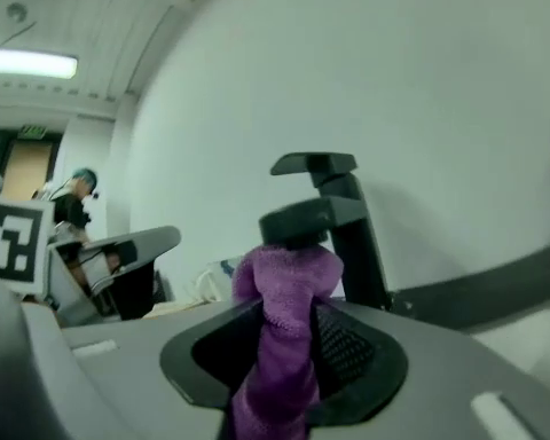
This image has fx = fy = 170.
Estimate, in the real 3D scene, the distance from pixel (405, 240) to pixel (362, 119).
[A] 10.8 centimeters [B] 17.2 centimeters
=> B
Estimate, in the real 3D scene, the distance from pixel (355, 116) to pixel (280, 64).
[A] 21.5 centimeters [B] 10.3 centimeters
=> A
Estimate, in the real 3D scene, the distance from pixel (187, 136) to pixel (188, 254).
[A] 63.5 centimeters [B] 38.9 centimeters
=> B
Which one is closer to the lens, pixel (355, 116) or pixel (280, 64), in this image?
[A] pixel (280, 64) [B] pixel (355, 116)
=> B
